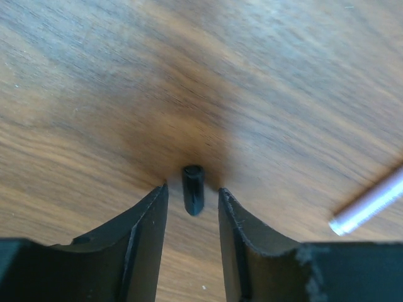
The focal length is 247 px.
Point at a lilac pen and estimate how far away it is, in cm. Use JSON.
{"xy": [368, 208], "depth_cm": 15.8}
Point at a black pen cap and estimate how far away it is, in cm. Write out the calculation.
Location: (193, 184)
Edges: (183, 190), (203, 190)
Apparent size = 203 - 183 = 20 px
Actual size ≈ 1.2 cm
Depth = focal length · actual size / apparent size = 247 · 1.2 / 20 = 14.8 cm
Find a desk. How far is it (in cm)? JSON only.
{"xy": [283, 75], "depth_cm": 11.9}
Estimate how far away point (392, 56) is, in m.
0.117
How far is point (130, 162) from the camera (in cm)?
14.1
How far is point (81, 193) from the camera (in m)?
0.151
